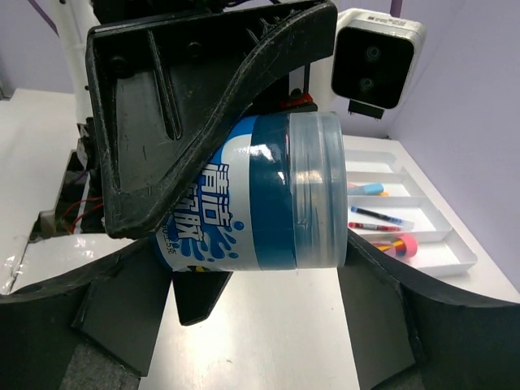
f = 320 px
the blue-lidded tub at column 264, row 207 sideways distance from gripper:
right by 0.005 m
